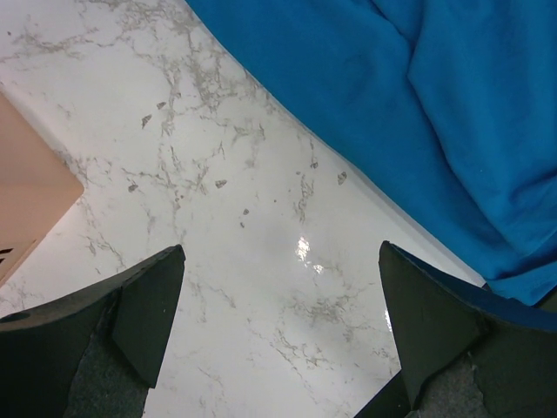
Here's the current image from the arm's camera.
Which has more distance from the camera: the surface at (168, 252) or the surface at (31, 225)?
For the surface at (31, 225) versus the surface at (168, 252), the deeper object is the surface at (31, 225).
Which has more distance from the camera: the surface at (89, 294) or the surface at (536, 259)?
For the surface at (536, 259) versus the surface at (89, 294), the deeper object is the surface at (536, 259).
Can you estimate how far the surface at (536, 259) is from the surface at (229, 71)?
The Euclidean distance from the surface at (229, 71) to the surface at (536, 259) measures 11.1 inches.
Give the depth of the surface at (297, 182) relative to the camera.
The surface at (297, 182) lies at roughly 11.3 inches from the camera.
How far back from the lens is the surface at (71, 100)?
From the lens, the surface at (71, 100) is about 12.6 inches away.
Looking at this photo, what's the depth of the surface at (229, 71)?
Seen from the camera, the surface at (229, 71) lies at a depth of 11.6 inches.
